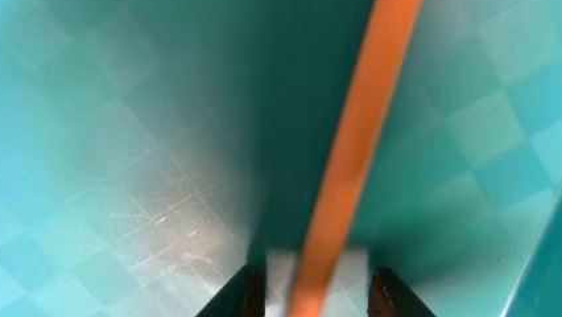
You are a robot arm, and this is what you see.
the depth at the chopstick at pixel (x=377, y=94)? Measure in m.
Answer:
About 0.078 m.
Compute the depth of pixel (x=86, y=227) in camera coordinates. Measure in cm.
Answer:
About 9.8 cm.
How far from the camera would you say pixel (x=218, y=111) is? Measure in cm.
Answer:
About 8.4 cm.
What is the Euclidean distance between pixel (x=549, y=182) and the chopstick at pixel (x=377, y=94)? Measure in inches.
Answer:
About 1.6 in.
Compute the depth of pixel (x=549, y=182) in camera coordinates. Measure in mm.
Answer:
About 84 mm.
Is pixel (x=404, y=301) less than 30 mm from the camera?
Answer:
No.
